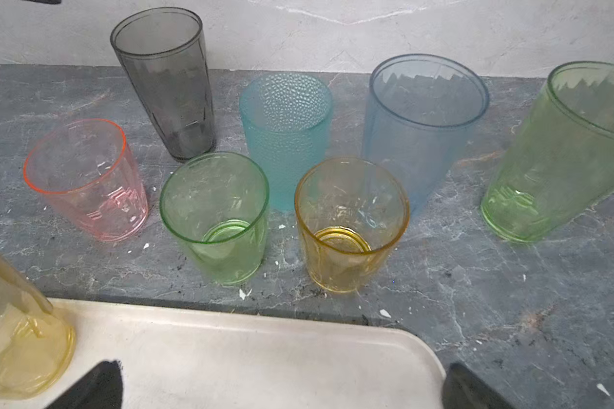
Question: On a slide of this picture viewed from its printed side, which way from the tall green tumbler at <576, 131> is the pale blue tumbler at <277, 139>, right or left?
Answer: left

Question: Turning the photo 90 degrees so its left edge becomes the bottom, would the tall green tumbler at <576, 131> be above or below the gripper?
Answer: above

